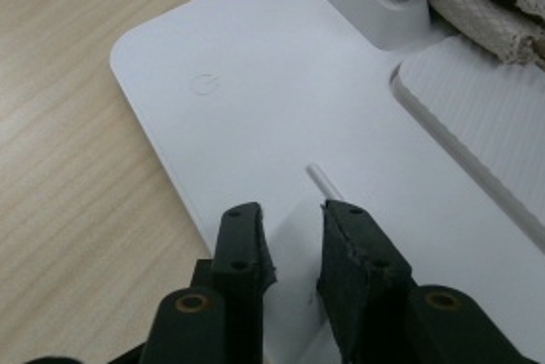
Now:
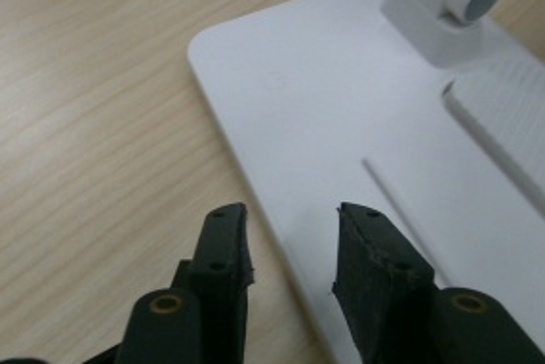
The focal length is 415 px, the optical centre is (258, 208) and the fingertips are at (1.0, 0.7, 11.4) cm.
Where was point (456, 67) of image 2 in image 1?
[401, 48]
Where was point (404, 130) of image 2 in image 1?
[351, 126]
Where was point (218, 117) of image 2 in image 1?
[147, 132]
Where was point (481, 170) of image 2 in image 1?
[436, 165]
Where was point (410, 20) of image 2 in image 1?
out of view
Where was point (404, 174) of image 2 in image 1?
[356, 173]
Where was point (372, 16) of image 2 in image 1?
out of view
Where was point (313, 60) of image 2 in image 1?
[246, 54]
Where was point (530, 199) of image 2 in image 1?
[490, 193]
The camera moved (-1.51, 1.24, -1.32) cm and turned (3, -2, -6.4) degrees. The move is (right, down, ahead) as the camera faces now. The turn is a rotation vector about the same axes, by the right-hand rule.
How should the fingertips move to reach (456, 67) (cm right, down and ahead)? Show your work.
In image 1: (401, 48)
Lens distortion: small
Corrected for the turn = (401, 48) rotated by (-3, 2, 6.4) degrees = (430, 88)
Parallax in x = 430 - 456 = -26 px
Pixels from centre = 430 - 258 = 172 px
Depth = (focal length × move right - pixels from centre × move ahead) / parallax = (415 × (-1.51) - 172 × (-1.32)) / (-26) = (-626.65 - (-227.04)) / (-26) = -399.61 / (-26) = 15.4 cm
Right of the camera = (x - centre x) × depth / focal length = (456 - 258) × 15.4 / 415 = 7.3 cm
Down from the camera = (y - centre y) × depth / focal length = (67 - 208) × 15.4 / 415 = -5.2 cm
Offset = (right, down, depth) - fingertips = (7.3, -5.2, 15.4) - (1.0, 0.7, 11.4) = (6.3, -5.9, 4.0) cm
Is that point where the fingertips would close? no
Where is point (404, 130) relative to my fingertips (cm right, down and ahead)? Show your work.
In image 1: (351, 126)
Lens distortion: small
Corrected for the turn = (351, 126) rotated by (-3, 2, 6.4) degrees = (373, 159)
Parallax in x = 373 - 404 = -31 px
Pixels from centre = 373 - 258 = 115 px
Depth = (focal length × move right - pixels from centre × move ahead) / parallax = (415 × (-1.51) - 115 × (-1.32)) / (-31) = (-626.65 - (-151.8)) / (-31) = -474.85 / (-31) = 15.3 cm
Right of the camera = (x - centre x) × depth / focal length = (404 - 258) × 15.3 / 415 = 5.4 cm
Down from the camera = (y - centre y) × depth / focal length = (130 - 208) × 15.3 / 415 = -2.9 cm
Offset = (right, down, depth) - fingertips = (5.4, -2.9, 15.3) - (1.0, 0.7, 11.4) = (4.4, -3.6, 3.9) cm
Is that point where the fingertips would close? no
